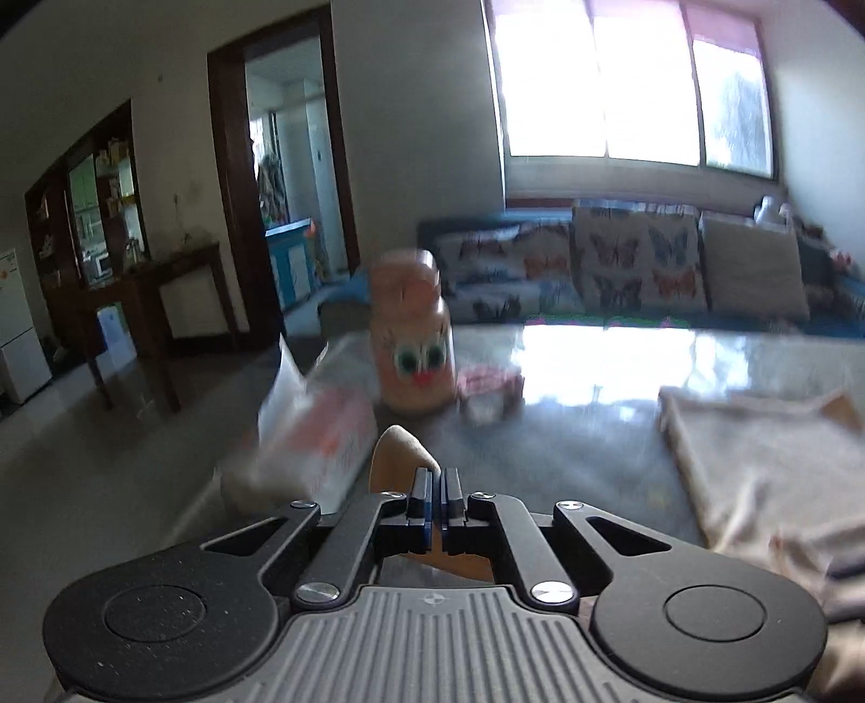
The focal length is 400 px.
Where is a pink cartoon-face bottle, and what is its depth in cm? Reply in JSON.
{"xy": [410, 328], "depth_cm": 37.3}
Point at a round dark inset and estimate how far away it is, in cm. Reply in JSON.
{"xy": [145, 614], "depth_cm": 4.5}
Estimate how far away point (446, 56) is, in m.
1.516
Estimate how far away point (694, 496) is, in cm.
26.1
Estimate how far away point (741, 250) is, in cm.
142.3
